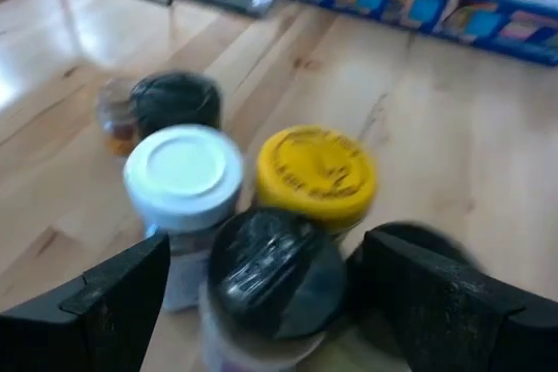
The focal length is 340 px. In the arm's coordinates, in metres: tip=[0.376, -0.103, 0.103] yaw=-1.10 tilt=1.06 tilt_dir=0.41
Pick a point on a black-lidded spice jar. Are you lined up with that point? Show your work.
Black-lidded spice jar: at (273, 271)
Spot straight below the gripper: (261, 251)
Error right in the image ≈ 0.004 m
Error up in the image ≈ -0.008 m
Image right, in the arm's axes = (cos(yaw), sin(yaw)) = (cos(-1.10), sin(-1.10)) = (0.454, -0.891)
Image up, in the arm's axes = (-sin(yaw), cos(yaw)) = (0.891, 0.454)
Move = error right × image right + error up × image up = 0.004 × (0.454, -0.891) + (-0.008) × (0.891, 0.454) = (-0.005, -0.007) m
Target = tip + move = (0.376, -0.103) + (-0.005, -0.007) = (0.371, -0.110) m
Distance to move = √((-0.005)² + (-0.007)²) = 0.009 m
Lined up (within 0.02 m)? 0.009 < 0.02, so yes
